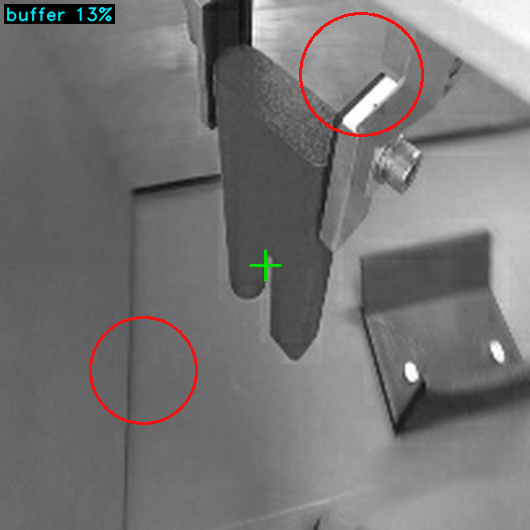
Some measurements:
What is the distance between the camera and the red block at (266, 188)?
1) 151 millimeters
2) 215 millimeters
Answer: 1) 151 millimeters
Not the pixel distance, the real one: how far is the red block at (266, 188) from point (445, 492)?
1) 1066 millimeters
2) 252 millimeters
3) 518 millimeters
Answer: 2) 252 millimeters
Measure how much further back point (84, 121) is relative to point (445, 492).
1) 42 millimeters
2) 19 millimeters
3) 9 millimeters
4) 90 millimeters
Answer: 4) 90 millimeters
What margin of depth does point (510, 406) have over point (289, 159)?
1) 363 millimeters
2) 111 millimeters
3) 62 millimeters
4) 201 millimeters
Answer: 4) 201 millimeters
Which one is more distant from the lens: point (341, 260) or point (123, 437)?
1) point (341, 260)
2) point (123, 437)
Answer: 1) point (341, 260)
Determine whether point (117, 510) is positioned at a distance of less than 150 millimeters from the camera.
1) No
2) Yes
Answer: 1) No
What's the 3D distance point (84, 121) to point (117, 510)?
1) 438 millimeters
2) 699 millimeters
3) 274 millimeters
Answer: 3) 274 millimeters
